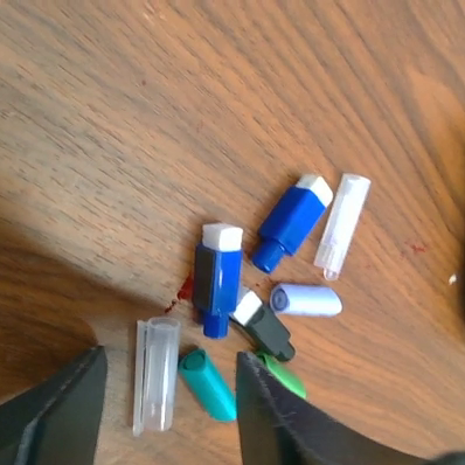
[request] With respect to the gripper, is the light blue cap near (305, 302) located on the left or on the right?
A. right
B. left
[reply] A
[request] How much space is there between your fingertips and the teal cap near (208, 382)?
A. 0.053 meters
B. 0.027 meters
C. 0.102 meters
D. 0.198 meters
[reply] B
[request] Exercise: find the lateral displacement from the fingertips to the black cap near (264, 325).
A. 0.035 meters left
B. 0.035 meters right
[reply] B
[request] If we only count the gripper's forward direction, how far is the light blue cap near (305, 302) from the fingertips?
A. 0.050 meters
B. 0.018 meters
C. 0.025 meters
D. 0.036 meters
[reply] D
[request] How far forward of the tool tip is the black cap near (264, 325), along the tool axis?
[reply] 0.023 meters.
